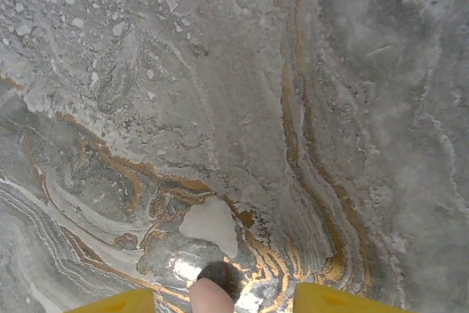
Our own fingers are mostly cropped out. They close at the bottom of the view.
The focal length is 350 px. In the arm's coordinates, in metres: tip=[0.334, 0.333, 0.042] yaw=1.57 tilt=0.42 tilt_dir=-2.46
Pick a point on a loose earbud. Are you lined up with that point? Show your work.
Loose earbud: pixel (208, 310)
Where the gripper would land: (242, 266)
Gap right in the picture ~ -0.009 m
Gap up in the picture ~ -0.011 m
Picture right, in the arm's axes = (cos(yaw), sin(yaw)) = (cos(1.57), sin(1.57)) = (0.001, 1.000)
Picture up, in the arm's axes = (-sin(yaw), cos(yaw)) = (-1.000, 0.001)
Move = gap right * picture right + gap up * picture up = -0.009 * (0.001, 1.000) + (-0.011) * (-1.000, 0.001) = (0.011, -0.009) m
Target = tip + move = (0.334, 0.333) + (0.011, -0.009) = (0.345, 0.324) m
Distance to move = sqrt(0.011**2 + (-0.009)**2) = 0.014 m
Lined up (within 0.02 m)? 0.014 < 0.02, so yes
